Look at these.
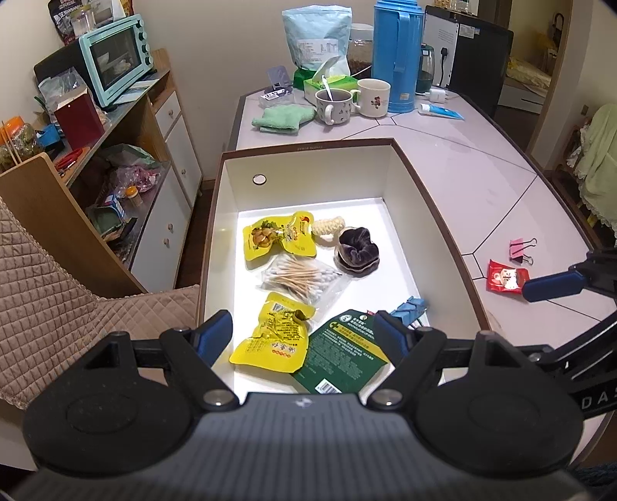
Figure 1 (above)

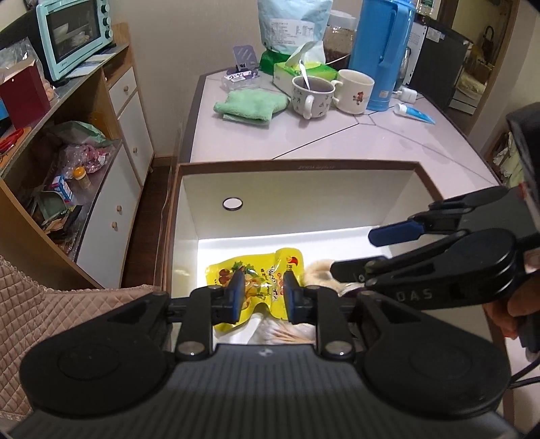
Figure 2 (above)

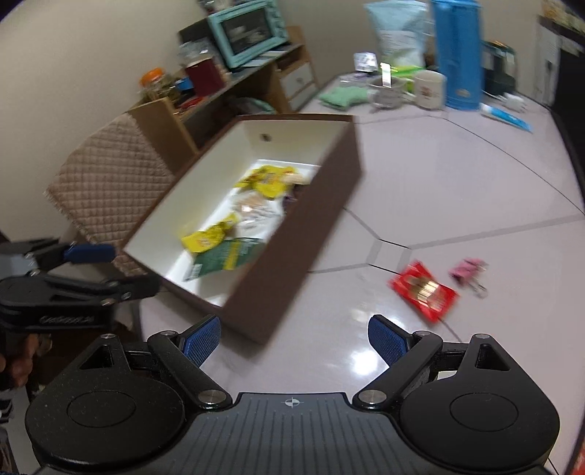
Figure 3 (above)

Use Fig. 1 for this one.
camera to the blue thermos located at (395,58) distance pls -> 55.8 centimetres.
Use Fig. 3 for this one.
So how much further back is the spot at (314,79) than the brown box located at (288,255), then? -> 100.7 centimetres.
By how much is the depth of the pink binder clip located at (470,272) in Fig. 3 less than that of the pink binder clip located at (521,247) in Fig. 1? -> 7.4 centimetres.
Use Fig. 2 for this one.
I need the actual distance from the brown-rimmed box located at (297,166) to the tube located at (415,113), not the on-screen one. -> 52.6 centimetres.
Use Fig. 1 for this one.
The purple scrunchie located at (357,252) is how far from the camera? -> 35.9 centimetres.
